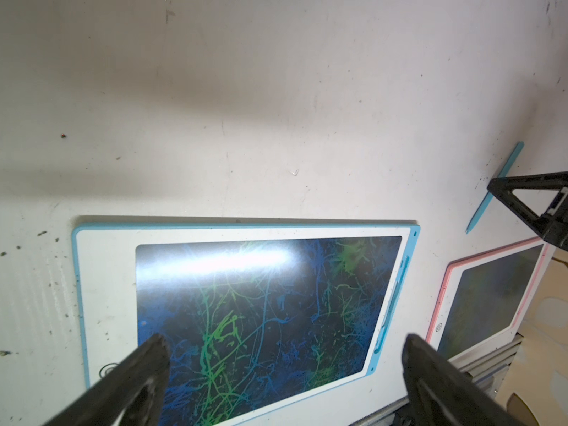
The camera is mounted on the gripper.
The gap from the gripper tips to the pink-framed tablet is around 432 mm.
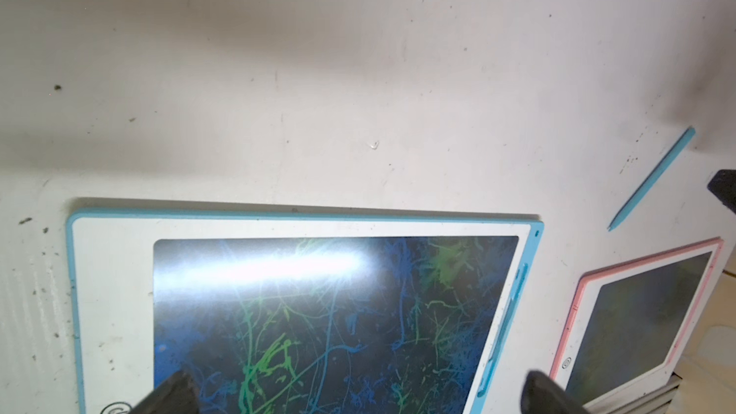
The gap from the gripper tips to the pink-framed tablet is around 434 mm.
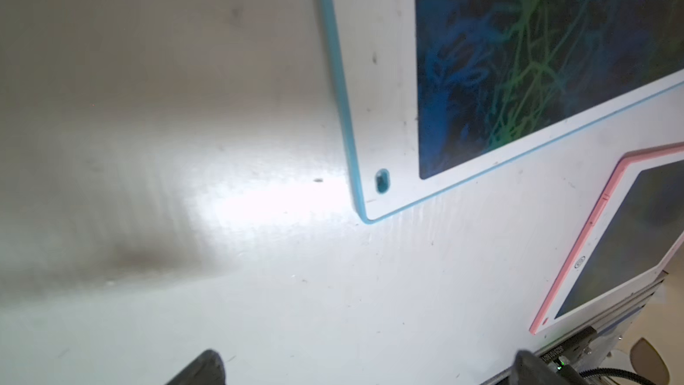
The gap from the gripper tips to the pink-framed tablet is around 346 mm.
